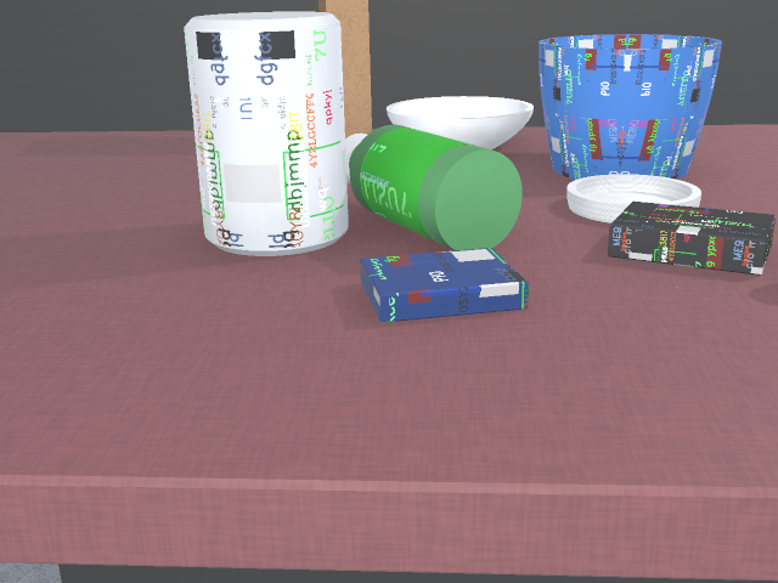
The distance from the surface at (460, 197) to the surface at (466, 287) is 7.5 cm.
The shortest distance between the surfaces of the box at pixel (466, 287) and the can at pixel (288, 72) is 5.1 cm.
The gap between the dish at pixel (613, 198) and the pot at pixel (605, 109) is 1.7 cm.
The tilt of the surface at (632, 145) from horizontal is 79°.
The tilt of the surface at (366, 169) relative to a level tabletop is 74°.
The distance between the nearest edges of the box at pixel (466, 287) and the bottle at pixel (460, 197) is 2.0 cm.
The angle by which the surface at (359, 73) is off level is 90°.
